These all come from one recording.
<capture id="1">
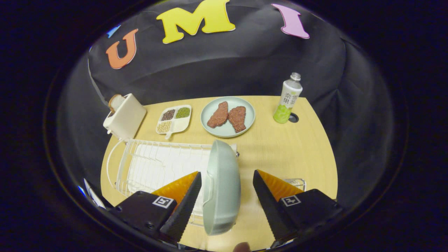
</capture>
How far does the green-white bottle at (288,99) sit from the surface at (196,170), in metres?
0.388 m
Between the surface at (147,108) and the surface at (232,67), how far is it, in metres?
0.605 m
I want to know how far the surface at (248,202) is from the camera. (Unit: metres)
0.261 m
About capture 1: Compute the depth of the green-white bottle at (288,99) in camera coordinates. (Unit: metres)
0.307 m
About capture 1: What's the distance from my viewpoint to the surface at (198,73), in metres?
0.509 m
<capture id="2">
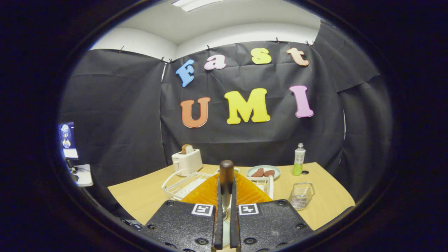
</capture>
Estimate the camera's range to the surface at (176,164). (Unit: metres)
0.612 m
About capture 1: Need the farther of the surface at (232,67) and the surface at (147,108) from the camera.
The surface at (147,108)
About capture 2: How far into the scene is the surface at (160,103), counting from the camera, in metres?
1.066 m
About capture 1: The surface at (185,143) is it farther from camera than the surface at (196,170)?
Yes
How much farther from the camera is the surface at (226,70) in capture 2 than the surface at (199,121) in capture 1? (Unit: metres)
0.449 m
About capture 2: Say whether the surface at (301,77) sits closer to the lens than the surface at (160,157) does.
Yes
